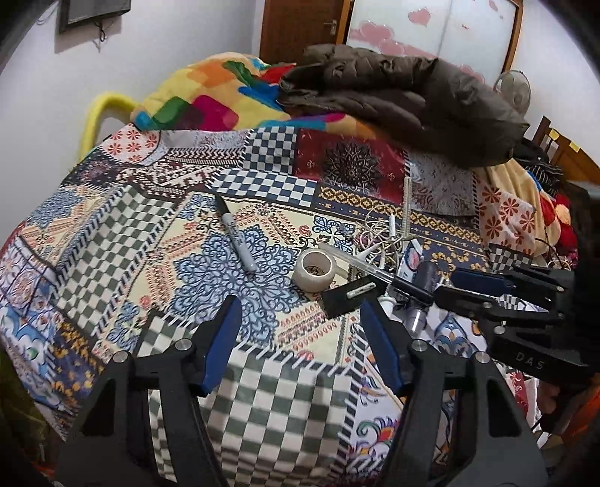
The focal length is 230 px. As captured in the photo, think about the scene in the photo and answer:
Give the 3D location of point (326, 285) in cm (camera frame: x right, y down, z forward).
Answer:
(2.3, 4.0, 20.7)

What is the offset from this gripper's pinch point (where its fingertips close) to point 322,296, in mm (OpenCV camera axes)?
(20, 14, 69)

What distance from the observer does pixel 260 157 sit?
403mm

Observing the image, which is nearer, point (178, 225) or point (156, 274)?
point (156, 274)

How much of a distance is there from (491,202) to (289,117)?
1.526 ft

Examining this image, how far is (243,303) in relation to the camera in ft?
0.656

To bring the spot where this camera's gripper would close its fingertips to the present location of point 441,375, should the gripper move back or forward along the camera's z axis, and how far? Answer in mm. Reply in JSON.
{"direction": "back", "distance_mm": 77}

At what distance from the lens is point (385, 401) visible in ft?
0.495

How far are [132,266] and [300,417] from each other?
0.227 meters

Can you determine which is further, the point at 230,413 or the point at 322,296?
the point at 322,296

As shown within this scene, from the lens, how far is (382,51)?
1.308m

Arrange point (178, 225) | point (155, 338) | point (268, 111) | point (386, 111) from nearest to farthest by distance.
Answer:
point (155, 338) → point (178, 225) → point (386, 111) → point (268, 111)

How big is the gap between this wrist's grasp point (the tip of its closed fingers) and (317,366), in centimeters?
8.0

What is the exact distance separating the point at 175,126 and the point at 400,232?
0.533 m

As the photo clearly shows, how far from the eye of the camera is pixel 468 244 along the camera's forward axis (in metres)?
0.283

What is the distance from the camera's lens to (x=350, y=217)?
28.5 centimetres

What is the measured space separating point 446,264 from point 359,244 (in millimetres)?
123

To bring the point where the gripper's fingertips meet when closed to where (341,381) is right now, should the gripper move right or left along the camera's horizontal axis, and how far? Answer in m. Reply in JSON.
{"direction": "right", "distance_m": 0.034}

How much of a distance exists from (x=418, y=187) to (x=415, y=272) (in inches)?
8.02

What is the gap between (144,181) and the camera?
0.286 m

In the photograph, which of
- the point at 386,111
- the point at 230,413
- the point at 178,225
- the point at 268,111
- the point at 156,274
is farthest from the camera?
the point at 268,111

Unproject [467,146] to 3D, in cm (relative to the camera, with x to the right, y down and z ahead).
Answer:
(28.8, -16.3, 29.6)

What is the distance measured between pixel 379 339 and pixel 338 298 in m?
0.118

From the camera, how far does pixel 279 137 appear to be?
1.270ft

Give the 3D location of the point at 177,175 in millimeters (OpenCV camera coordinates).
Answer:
(-195, -106, 321)

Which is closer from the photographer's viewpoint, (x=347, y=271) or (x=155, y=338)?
(x=155, y=338)

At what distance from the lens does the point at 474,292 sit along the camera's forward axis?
13.5cm
